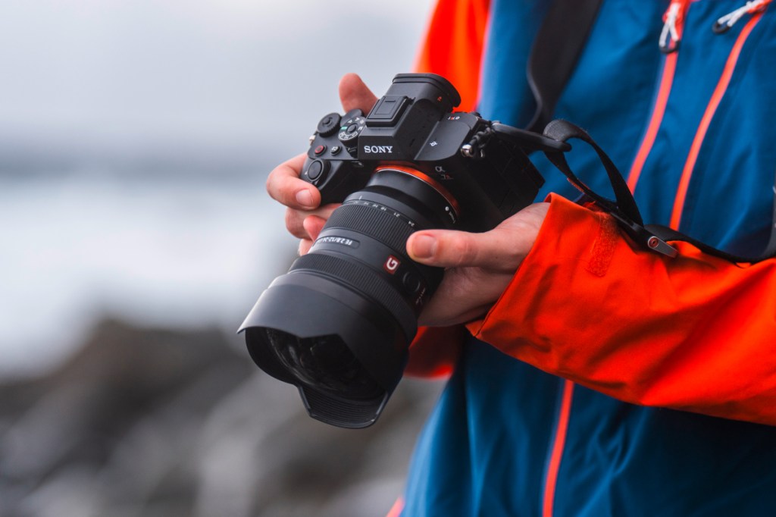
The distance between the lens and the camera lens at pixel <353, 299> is 53.3 cm.
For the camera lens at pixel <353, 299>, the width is 7.2 cm.
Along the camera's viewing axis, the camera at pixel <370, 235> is 56.1 cm out.
